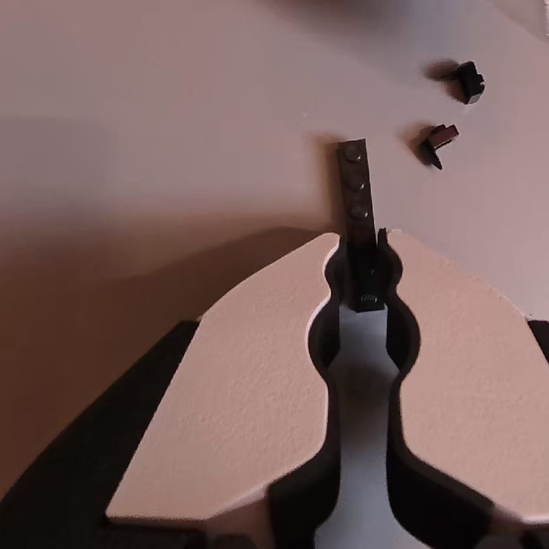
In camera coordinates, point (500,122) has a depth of 142 millimetres.
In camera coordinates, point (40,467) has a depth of 77 millimetres.
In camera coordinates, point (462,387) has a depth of 77 millimetres.
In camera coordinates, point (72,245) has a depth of 166 millimetres.
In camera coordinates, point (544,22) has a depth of 94 millimetres.
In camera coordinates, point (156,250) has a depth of 161 millimetres.
